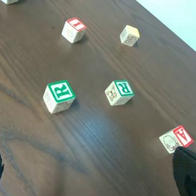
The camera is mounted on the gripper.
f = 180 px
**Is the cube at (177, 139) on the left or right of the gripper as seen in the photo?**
Hmm, right.

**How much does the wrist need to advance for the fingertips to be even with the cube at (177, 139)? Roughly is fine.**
I'd say 6 inches.

